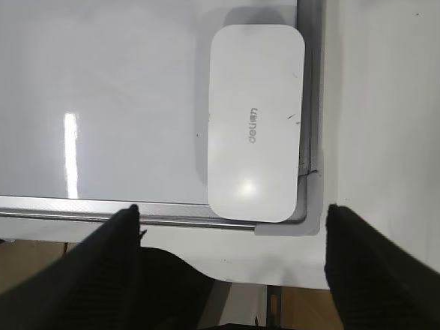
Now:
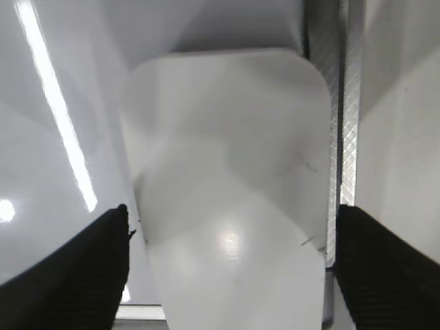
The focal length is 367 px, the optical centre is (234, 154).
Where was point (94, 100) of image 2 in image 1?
[183, 68]
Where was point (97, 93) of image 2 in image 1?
[185, 64]
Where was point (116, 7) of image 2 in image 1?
[207, 21]
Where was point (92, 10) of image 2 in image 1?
[195, 21]
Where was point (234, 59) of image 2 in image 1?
[264, 29]
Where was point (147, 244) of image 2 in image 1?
[206, 120]
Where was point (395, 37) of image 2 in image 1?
[341, 46]
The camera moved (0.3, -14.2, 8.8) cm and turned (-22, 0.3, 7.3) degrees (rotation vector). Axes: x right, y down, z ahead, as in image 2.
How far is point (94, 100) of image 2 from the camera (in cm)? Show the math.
In image 1: (183, 68)
Lens distortion: small
Corrected for the turn = (183, 68) rotated by (22, -0.3, -7.3) degrees = (149, -95)
Parallax in y = -95 - 100 = -195 px
Pixels from centre = -95 - 154 = -249 px
Depth = (focal length * move down - pixels from centre * move ahead) / parallax = (367 * (-14.2) - (-249) * 8.8) / (-195) = (-5211.4 - (-2191.2)) / (-195) = -3020.2 / (-195) = 15.5 cm
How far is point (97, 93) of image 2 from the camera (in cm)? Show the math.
In image 1: (185, 64)
Lens distortion: small
Corrected for the turn = (185, 64) rotated by (22, -0.3, -7.3) degrees = (150, -101)
Parallax in y = -101 - 93 = -194 px
Pixels from centre = -101 - 154 = -255 px
Depth = (focal length * move down - pixels from centre * move ahead) / parallax = (367 * (-14.2) - (-255) * 8.8) / (-194) = (-5211.4 - (-2244)) / (-194) = -2967.4 / (-194) = 15.3 cm
